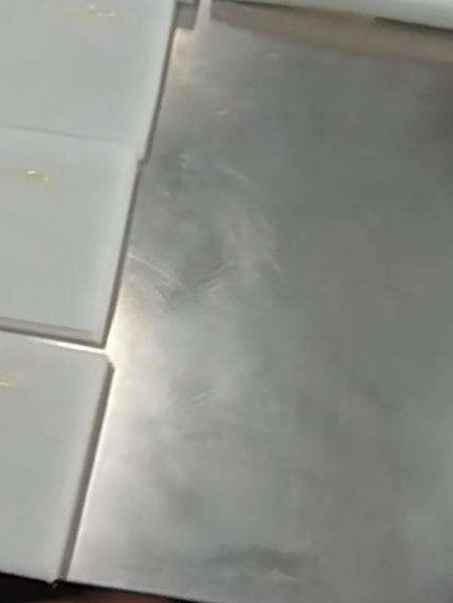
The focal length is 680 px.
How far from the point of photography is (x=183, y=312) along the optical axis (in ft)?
1.744

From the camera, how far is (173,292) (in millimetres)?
536

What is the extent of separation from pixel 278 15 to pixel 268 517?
430 mm

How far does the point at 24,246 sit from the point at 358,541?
1.076 feet

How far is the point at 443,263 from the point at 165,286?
8.72 inches

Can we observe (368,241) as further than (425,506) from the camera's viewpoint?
Yes

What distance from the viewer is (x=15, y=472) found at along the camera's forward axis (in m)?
0.470

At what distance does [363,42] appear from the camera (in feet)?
2.020

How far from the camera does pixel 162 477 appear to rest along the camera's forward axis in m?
0.494

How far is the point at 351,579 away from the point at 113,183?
339 mm

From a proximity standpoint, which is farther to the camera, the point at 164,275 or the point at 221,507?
the point at 164,275

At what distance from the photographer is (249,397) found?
0.512 m

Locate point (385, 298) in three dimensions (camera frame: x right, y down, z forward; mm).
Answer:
(125, -2, 551)

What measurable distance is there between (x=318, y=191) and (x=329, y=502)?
251 mm

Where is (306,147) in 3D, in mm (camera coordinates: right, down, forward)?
(67, -130, 590)

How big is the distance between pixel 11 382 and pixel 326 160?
1.036 feet

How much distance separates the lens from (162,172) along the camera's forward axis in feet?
1.849

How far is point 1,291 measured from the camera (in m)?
0.512

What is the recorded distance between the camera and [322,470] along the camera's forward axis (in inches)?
19.50

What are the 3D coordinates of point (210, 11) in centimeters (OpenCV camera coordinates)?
(-1.6, -25.8, 61.1)
